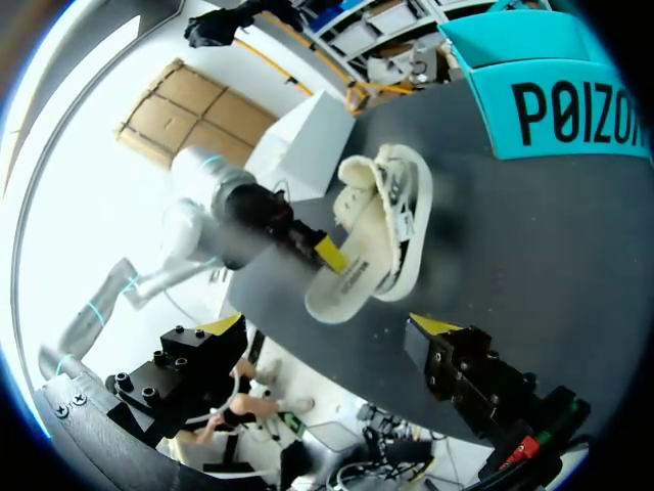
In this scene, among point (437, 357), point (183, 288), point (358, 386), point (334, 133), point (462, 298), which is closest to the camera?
point (437, 357)

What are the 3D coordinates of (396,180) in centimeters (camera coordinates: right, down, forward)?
(9.3, -8.3, 27.1)

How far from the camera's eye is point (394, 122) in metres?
0.450

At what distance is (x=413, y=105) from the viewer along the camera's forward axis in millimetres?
425

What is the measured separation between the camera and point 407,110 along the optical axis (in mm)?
434

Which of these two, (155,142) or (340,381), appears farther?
(155,142)

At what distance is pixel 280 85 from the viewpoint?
1.678 metres

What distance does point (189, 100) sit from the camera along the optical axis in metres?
1.114

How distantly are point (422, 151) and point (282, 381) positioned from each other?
1.645 metres

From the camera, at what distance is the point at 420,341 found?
0.254ft

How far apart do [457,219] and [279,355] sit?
161.5 centimetres

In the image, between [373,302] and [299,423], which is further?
[299,423]

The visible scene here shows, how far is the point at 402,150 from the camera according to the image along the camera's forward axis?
319 millimetres

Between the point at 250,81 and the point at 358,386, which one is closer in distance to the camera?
the point at 358,386

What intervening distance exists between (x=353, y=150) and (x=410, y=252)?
0.361 metres

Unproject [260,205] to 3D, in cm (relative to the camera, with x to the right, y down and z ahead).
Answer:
(-8.4, -4.8, 26.3)

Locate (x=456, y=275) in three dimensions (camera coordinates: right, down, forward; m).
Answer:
(0.164, 0.041, 0.237)

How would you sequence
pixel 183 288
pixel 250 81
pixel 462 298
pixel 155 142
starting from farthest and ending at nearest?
1. pixel 250 81
2. pixel 183 288
3. pixel 155 142
4. pixel 462 298

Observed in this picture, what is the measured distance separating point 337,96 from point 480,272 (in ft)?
7.680

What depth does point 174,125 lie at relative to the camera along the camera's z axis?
1.077m

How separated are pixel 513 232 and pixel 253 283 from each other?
63.3cm

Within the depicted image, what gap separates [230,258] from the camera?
247 mm

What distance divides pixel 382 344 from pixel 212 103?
1.811 meters
